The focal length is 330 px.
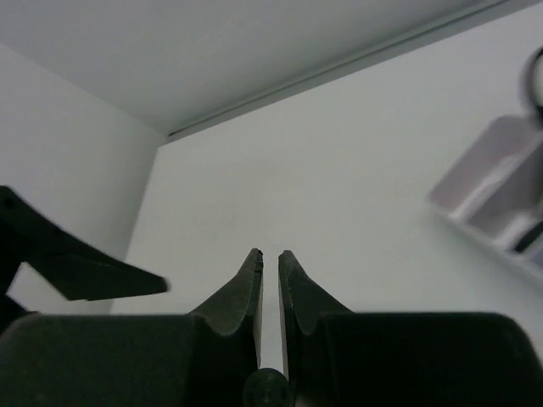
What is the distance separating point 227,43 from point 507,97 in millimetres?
443

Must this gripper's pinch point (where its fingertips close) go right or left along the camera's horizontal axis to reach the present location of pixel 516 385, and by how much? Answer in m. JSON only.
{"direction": "right", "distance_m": 0.024}

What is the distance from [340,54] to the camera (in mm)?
556

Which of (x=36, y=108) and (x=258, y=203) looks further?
(x=36, y=108)

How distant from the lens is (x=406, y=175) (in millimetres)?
382

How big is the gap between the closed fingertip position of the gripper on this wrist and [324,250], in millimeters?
280

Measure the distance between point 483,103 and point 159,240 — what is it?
1.957 ft

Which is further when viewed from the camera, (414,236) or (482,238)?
(414,236)

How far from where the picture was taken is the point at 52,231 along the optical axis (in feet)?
0.682

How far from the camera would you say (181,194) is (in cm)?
69.6

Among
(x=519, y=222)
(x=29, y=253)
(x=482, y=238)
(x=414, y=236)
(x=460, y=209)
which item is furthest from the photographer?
(x=414, y=236)

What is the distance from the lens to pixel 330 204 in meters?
0.439

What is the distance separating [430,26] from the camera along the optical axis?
1.490 ft

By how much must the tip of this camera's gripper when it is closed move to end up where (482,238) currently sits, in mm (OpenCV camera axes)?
(149, 0, 86)

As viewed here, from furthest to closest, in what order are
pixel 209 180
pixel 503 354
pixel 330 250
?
pixel 209 180 > pixel 330 250 > pixel 503 354

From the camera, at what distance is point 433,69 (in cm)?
40.8

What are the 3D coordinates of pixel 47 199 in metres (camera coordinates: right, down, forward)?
(-0.509, -0.013, 0.735)

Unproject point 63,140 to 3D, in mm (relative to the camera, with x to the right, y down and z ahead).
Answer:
(-494, -152, 767)

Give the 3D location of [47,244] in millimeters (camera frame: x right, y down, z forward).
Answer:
(-140, 24, 202)

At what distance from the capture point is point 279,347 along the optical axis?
1.355 feet

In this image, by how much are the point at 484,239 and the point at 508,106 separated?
0.609 ft

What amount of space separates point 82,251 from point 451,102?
39.4cm

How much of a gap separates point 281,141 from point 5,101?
1.988 feet

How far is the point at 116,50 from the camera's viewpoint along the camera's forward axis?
660 millimetres

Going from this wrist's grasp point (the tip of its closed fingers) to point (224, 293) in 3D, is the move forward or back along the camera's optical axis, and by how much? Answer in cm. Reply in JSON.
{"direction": "back", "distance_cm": 5.5}

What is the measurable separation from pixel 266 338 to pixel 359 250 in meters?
0.167

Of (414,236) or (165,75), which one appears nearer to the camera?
(414,236)
